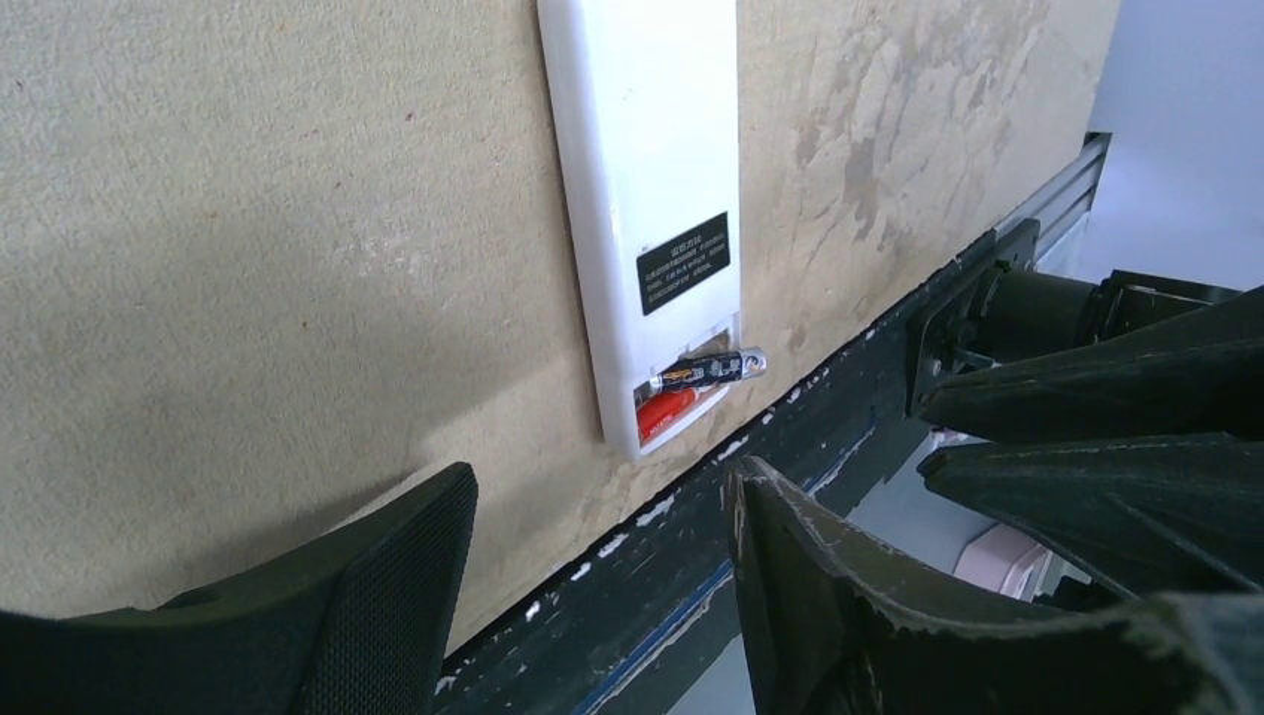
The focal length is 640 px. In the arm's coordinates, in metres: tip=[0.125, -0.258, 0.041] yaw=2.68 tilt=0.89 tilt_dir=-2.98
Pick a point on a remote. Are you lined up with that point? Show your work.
Remote: pixel (649, 179)
Going straight down, the gripper lands at: (515, 418)
Gap right in the picture ≈ 0.028 m
Gap up in the picture ≈ 0.061 m
Picture right, in the arm's axes = (cos(yaw), sin(yaw)) = (cos(2.68), sin(2.68)) = (-0.895, 0.445)
Picture up, in the arm's axes = (-sin(yaw), cos(yaw)) = (-0.445, -0.895)
Move = gap right × picture right + gap up × picture up = 0.028 × (-0.895, 0.445) + 0.061 × (-0.445, -0.895) = (-0.052, -0.042) m
Goal = tip + move = (0.125, -0.258) + (-0.052, -0.042) = (0.073, -0.300) m
Length of the move = √((-0.052)² + (-0.042)²) = 0.067 m
Lined up (within 0.02 m)? 0.067 ≥ 0.02, so no
